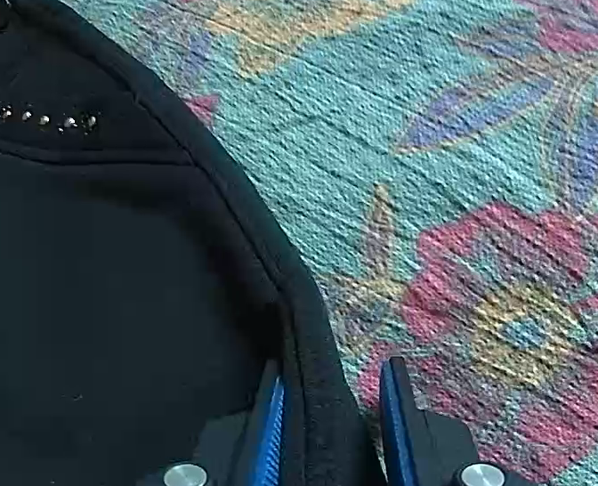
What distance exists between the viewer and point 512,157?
0.137 m

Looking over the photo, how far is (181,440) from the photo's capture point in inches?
5.60

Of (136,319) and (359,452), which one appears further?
(136,319)

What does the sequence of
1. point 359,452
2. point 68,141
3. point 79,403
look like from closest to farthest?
point 359,452
point 79,403
point 68,141

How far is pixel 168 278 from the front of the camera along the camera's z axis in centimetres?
16.2

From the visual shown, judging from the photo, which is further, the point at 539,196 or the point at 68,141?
the point at 68,141

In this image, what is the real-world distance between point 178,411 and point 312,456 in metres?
0.045

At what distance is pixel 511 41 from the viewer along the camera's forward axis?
0.146 metres

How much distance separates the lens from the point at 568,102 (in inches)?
5.25

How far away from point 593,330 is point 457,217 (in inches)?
1.81

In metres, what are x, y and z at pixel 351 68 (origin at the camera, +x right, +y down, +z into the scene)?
(0.016, -0.056, 0.168)

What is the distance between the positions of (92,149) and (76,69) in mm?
48

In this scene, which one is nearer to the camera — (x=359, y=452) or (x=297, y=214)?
(x=359, y=452)

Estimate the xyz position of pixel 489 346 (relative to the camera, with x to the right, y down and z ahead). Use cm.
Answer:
(4.6, 2.5, 12.6)

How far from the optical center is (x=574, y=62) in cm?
13.5

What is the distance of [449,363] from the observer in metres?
0.129

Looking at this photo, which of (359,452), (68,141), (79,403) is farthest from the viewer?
(68,141)

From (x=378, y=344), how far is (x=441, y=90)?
0.247 ft

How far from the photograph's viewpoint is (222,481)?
8.3cm

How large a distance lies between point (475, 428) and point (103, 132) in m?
0.159

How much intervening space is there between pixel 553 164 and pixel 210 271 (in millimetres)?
100

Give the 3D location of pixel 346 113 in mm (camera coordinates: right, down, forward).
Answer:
(14, -39, 163)

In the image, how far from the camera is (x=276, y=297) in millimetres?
143
